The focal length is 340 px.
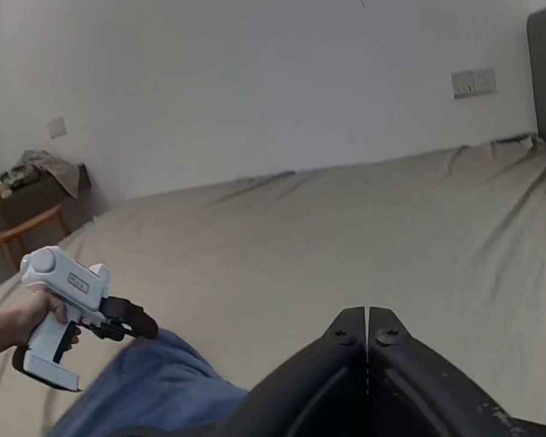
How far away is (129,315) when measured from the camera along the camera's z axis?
49.5 centimetres

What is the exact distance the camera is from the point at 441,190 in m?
0.845

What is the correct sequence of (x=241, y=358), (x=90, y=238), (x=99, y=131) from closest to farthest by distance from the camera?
(x=241, y=358) → (x=90, y=238) → (x=99, y=131)

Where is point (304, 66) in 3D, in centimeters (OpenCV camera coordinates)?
(10.3, -59.0, 123.0)

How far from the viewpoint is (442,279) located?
1.692 ft

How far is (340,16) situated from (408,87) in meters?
0.384

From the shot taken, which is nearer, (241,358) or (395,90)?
(241,358)

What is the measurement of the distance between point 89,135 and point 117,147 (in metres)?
0.227

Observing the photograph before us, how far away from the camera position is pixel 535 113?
1.000 meters

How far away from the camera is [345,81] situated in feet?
3.953

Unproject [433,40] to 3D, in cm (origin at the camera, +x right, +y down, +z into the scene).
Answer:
(57.4, -66.7, 103.3)

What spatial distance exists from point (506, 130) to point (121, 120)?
1795 mm

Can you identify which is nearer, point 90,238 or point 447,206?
point 447,206

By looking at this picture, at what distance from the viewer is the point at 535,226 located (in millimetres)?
532

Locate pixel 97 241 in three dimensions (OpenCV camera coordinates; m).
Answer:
(-0.675, 0.106, 1.215)

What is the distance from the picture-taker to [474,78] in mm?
1037

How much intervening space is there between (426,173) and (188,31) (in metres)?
1.158

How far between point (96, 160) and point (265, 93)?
3.555 feet

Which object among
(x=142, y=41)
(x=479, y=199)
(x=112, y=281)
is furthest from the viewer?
(x=142, y=41)

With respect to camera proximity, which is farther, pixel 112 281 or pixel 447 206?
pixel 112 281

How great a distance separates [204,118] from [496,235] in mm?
1257

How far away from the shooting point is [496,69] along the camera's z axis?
0.993 m

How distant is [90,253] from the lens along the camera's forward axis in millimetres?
1120
